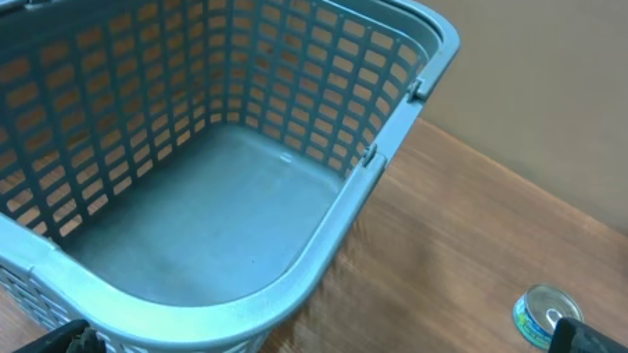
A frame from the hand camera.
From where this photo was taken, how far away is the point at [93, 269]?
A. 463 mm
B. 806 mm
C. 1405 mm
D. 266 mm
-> A.
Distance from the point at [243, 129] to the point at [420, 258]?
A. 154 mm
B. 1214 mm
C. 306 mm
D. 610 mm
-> C.
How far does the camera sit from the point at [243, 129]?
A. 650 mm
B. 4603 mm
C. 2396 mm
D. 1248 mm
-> A.
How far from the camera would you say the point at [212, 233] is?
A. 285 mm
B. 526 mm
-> B.
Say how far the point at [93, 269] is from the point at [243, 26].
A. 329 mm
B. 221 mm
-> A.
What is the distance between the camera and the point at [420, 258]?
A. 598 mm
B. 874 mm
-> A.
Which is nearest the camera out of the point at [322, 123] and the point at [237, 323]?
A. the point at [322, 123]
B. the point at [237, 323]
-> B.
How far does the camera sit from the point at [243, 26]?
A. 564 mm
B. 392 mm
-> A.
